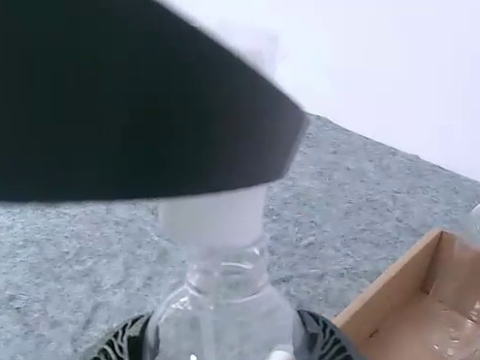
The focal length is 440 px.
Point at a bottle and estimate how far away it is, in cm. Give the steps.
Location: (209, 353)
Opposite edges: (147, 326), (301, 326)
Size in the image = 301 - 147 = 154 px
True size ≈ 4.1 cm
Depth = focal length * true size / size in the image = 440 * 4.1 / 154 = 11.7 cm
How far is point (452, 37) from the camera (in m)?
0.372
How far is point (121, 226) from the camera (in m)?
0.324
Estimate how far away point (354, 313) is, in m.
0.210
